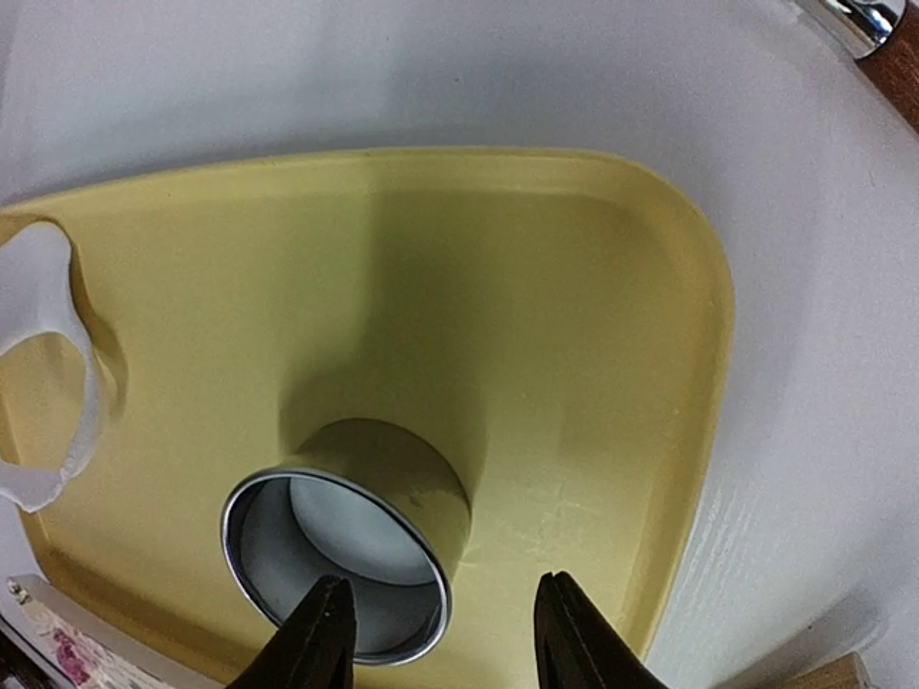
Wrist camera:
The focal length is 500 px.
### If this photo were flipped top-to-bottom, which side of the cutter located at <376, 495> would the round white wrapper located at <84, 414> be on: left or right?
A: right
B: left
B

### In a 180-degree rotated copy of this photo, is the gripper to the left of the round white wrapper located at <84, 414>?
A: no
B: yes
B

